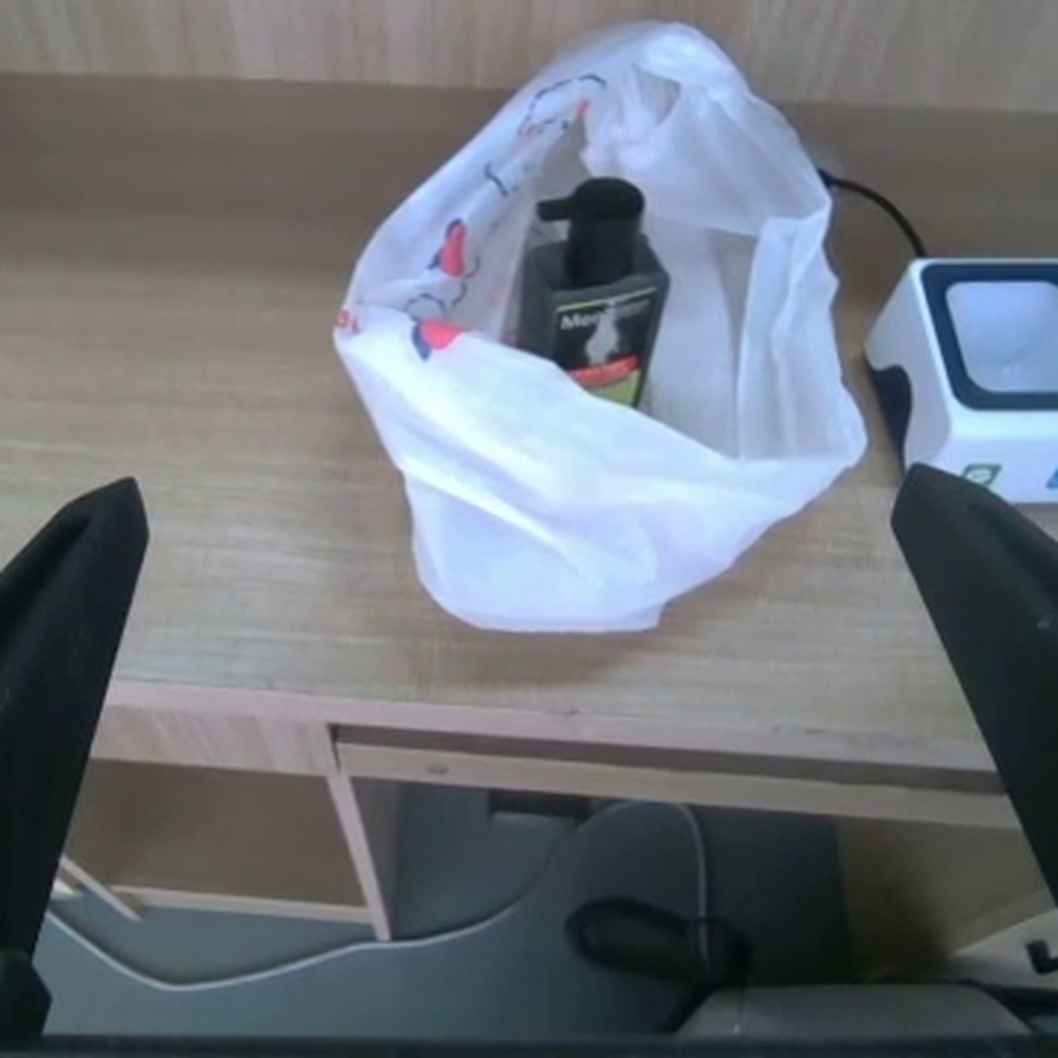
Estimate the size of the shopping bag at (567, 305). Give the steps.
Real size ≈ 23.0 cm
Endpoints: (450, 158), (754, 541)
Apparent size = √((754 − 450)² + (541 − 158)²) = 489 px
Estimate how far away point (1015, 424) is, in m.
0.44
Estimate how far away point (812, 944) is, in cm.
101.7
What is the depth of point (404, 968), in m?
1.01
